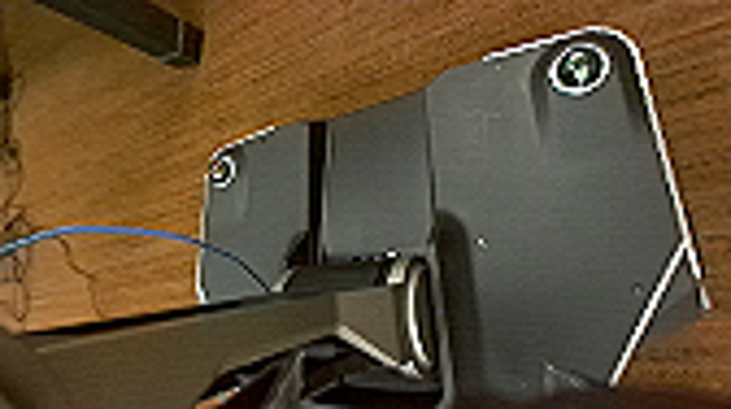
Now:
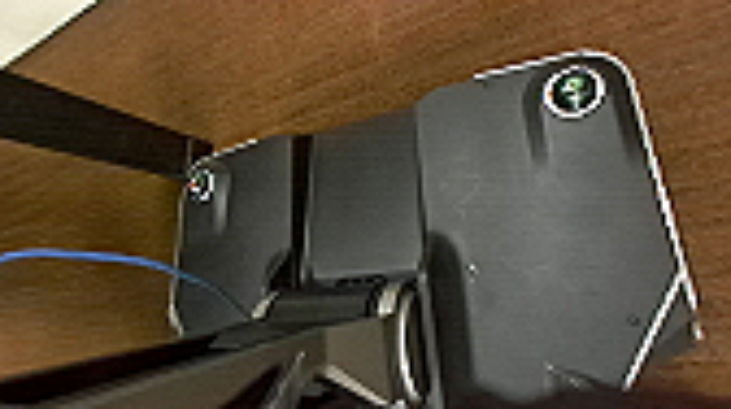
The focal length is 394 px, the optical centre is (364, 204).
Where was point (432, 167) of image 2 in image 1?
[442, 146]
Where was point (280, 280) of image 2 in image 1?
[298, 258]
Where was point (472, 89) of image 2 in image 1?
[481, 69]
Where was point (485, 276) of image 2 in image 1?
[492, 249]
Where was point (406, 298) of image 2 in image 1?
[415, 270]
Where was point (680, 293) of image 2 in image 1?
[682, 260]
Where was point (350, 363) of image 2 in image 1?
[361, 324]
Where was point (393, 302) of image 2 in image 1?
[402, 274]
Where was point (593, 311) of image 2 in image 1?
[597, 279]
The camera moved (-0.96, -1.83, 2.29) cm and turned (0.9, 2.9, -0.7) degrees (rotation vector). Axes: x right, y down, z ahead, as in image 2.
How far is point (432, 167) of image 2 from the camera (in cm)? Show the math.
In image 1: (442, 146)
Lens distortion: small
With the camera's turn undone = (442, 146) rotated by (-0.9, -2.9, 0.7) degrees = (422, 154)
Parallax in y = 154 - 167 = -13 px
Pixels from centre = 154 - 204 = -50 px
Depth = (focal length × move down - pixels from centre × move ahead) / parallax = (394 × (-1.83) - (-50) × 2.29) / (-13) = (-721.02 - (-114.5)) / (-13) = -606.52 / (-13) = 46.7 cm
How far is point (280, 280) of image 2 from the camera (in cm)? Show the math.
In image 1: (298, 258)
Lens distortion: small
With the camera's turn undone = (298, 258) rotated by (-0.9, -2.9, 0.7) degrees = (276, 264)
Parallax in y = 264 - 280 = -16 px
Pixels from centre = 264 - 204 = 60 px
Depth = (focal length × move down - pixels from centre × move ahead) / parallax = (394 × (-1.83) - 60 × 2.29) / (-16) = (-721.02 - 137.4) / (-16) = -858.42 / (-16) = 53.7 cm
